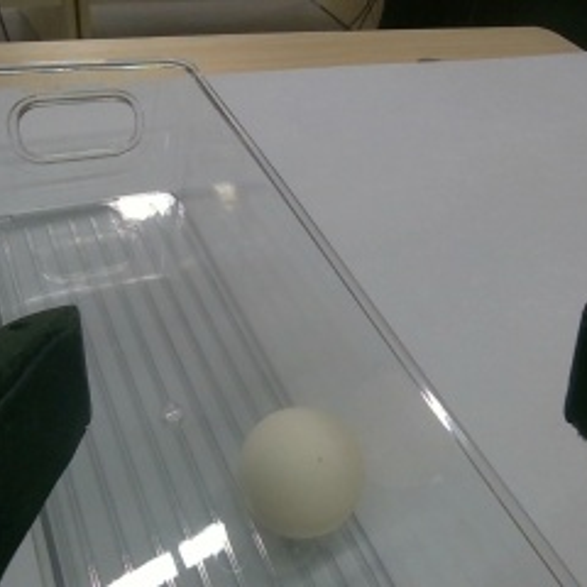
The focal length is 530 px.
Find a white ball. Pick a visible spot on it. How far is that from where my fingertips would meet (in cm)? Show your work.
Where the fingertips would meet: pixel (319, 329), depth ~ 11.4 cm
White ball: pixel (302, 470), depth ~ 16.1 cm
Forward = object depth - fingertip depth = 16.1 - 11.4 = 4.7 cm
Right of the fingertips ~ -0.1 cm
Down from the fingertips ~ 4.6 cm
Total distance = sqrt(forward**2 + right**2 + down**2) = sqrt(4.7**2 + (-0.1)**2 + 4.6**2) = 6.6 cm
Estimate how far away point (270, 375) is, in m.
0.223
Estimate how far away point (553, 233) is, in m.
0.331
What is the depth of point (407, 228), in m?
0.306
